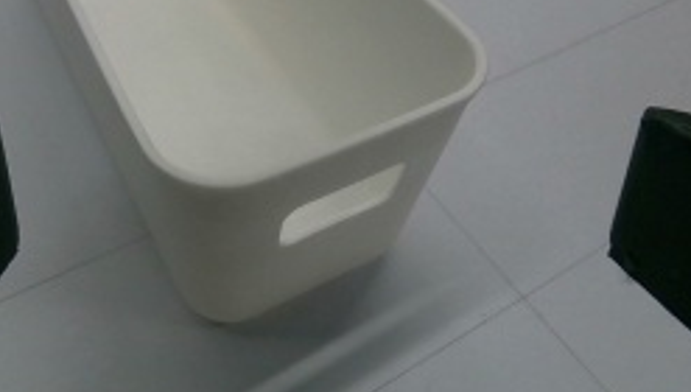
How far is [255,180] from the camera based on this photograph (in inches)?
5.32

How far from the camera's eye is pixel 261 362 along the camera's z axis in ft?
0.682

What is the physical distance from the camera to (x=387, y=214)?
20.1 centimetres

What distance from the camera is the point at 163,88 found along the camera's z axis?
27.3 cm

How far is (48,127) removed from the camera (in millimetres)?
253

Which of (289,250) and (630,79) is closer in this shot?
(289,250)

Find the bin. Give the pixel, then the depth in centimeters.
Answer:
(241, 82), 28.2 centimeters

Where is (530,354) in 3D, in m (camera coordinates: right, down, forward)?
(0.064, 0.056, 0.225)

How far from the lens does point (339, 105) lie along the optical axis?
0.251m

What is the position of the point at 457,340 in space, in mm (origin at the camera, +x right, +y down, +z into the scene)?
(39, 51, 224)

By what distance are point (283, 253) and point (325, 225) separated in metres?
0.015

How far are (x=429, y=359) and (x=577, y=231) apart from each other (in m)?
0.088

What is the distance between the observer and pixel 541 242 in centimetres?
25.4

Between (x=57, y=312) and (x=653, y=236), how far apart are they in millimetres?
190

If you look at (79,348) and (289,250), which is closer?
(289,250)

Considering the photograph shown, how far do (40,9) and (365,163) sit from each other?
23.3cm

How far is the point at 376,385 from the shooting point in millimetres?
209

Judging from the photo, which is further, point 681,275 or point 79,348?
point 79,348
